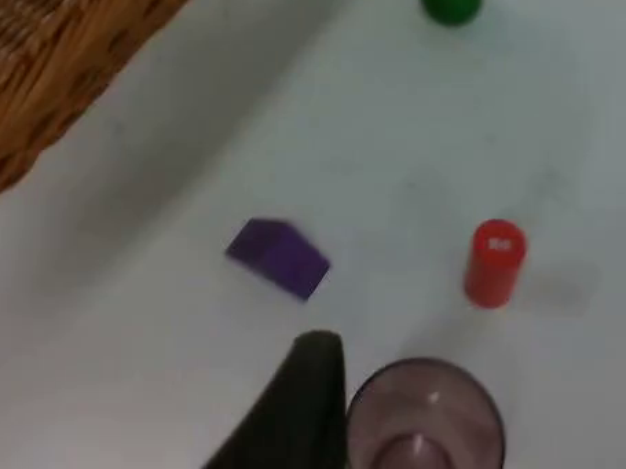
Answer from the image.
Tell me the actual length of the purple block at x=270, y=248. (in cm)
5.7 centimeters.
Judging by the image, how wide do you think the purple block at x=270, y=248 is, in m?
0.032 meters.
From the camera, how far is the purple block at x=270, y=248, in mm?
471 millimeters.
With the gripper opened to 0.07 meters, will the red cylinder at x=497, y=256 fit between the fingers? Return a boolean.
True
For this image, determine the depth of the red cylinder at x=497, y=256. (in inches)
17.4 inches.
